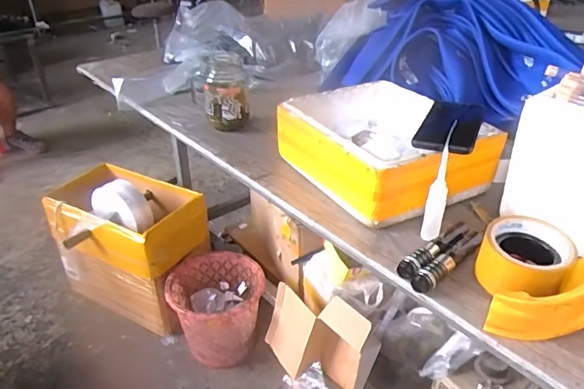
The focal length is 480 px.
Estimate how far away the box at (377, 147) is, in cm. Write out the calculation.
Endpoints: (279, 105), (483, 193)
Real size: about 34.8 cm
Apparent size = sqrt((483 - 279)^2 + (193 - 105)^2) = 222 px
Distance from the camera = focal length * real size / apparent size = 480 * 34.8 / 222 = 75.2 cm
